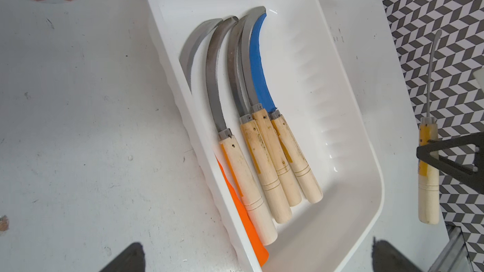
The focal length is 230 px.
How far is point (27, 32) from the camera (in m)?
0.207
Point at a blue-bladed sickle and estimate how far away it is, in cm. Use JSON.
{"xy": [295, 156], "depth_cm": 33.3}
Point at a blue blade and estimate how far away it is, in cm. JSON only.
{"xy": [254, 47], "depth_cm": 34.4}
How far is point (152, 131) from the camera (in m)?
0.248
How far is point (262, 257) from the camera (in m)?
0.271
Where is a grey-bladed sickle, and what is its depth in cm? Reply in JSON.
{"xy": [204, 29], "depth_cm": 31.2}
